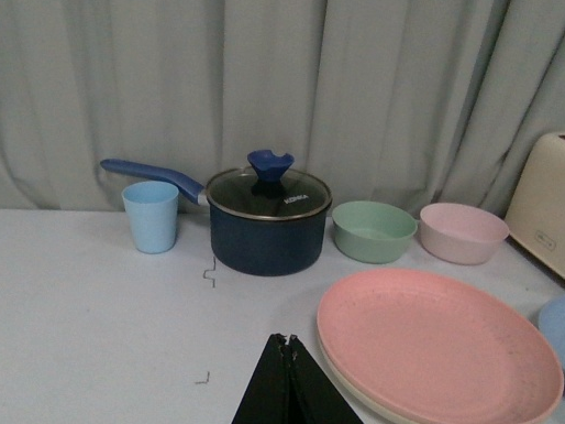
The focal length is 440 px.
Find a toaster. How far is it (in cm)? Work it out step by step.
Location: (546, 216)
Edge pixels: (545, 134), (545, 264)
Span in the image = 264 − 134 = 130 px
True span ≈ 18.1 cm
Distance = focal length × true span ÷ span in the image = 440 × 18.1 ÷ 130 = 61.3 cm
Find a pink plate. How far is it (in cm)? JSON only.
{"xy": [427, 348], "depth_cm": 45.1}
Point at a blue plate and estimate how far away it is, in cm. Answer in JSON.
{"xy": [563, 316], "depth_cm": 48.5}
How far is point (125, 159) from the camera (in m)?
0.649
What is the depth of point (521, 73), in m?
0.573
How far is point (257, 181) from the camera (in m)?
0.597
